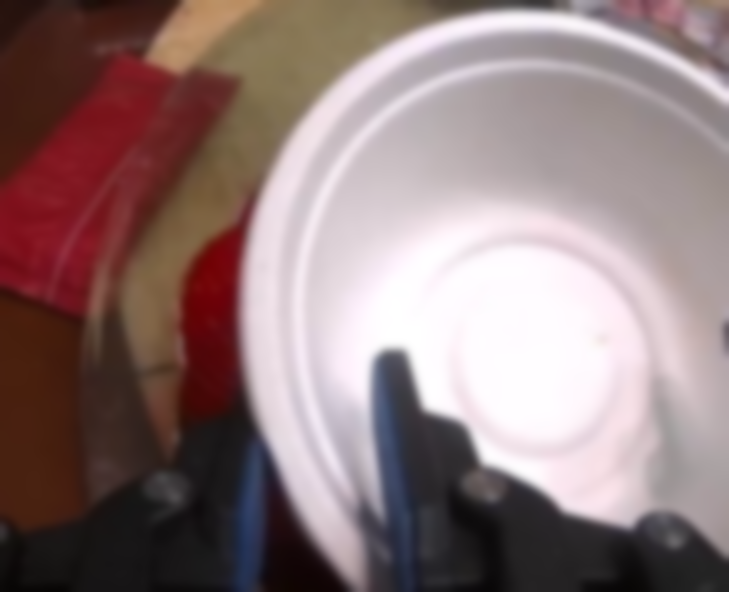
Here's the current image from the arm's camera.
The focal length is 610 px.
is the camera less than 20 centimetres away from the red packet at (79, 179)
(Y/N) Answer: N
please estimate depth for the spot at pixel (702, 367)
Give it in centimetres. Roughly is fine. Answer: about 15 centimetres
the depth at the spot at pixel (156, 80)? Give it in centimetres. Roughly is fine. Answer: about 32 centimetres
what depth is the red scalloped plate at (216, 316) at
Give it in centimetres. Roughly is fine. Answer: about 16 centimetres
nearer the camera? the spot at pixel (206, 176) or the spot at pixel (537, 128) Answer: the spot at pixel (537, 128)
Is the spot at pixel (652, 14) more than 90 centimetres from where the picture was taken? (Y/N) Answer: N
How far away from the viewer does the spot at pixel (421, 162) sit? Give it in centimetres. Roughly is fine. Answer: about 14 centimetres
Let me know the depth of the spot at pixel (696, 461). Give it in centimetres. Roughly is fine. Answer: about 14 centimetres
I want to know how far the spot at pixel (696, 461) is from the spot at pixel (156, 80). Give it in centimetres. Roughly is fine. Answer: about 33 centimetres
